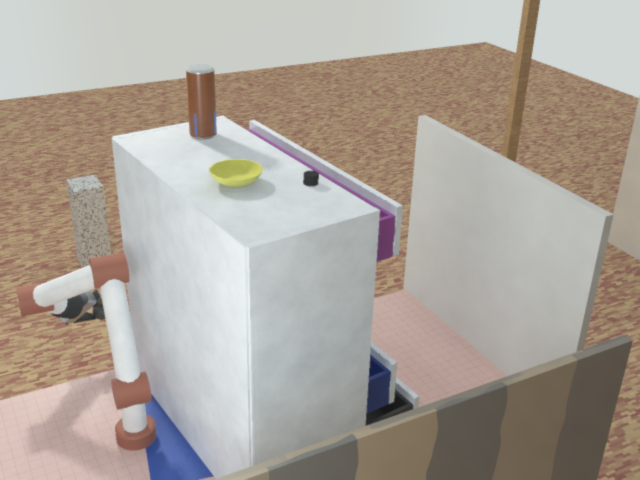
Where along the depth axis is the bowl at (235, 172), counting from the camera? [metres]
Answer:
1.36
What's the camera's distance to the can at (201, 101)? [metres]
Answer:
1.47
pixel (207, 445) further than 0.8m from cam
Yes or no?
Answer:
yes
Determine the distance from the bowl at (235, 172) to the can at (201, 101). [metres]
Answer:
0.19
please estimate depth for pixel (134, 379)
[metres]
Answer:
1.51
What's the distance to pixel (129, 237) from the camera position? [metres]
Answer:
1.56
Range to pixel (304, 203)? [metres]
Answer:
1.27
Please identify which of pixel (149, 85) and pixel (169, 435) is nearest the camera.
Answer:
pixel (169, 435)
